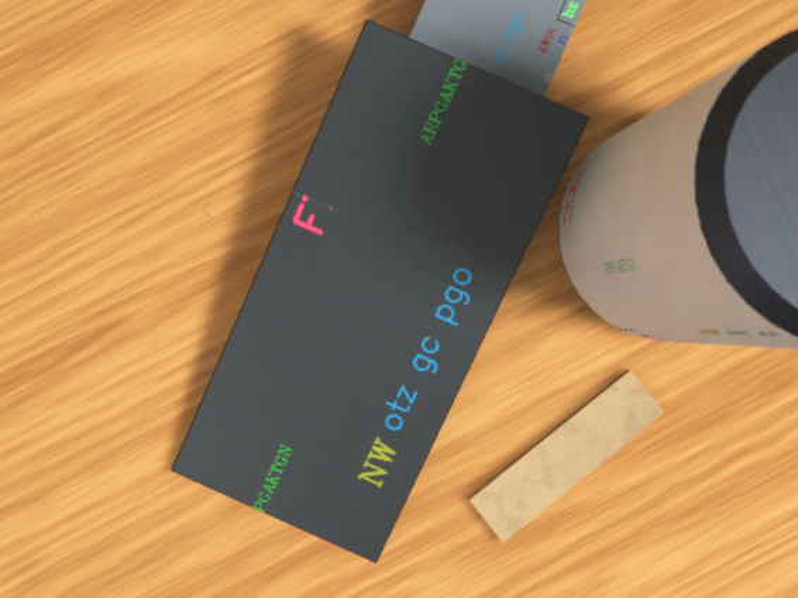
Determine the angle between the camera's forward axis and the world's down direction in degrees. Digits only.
5
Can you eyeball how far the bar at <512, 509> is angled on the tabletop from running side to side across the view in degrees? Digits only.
39
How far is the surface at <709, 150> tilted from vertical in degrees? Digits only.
45
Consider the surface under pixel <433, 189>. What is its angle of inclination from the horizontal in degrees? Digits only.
13
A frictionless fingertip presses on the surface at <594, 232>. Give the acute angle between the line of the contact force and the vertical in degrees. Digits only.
90
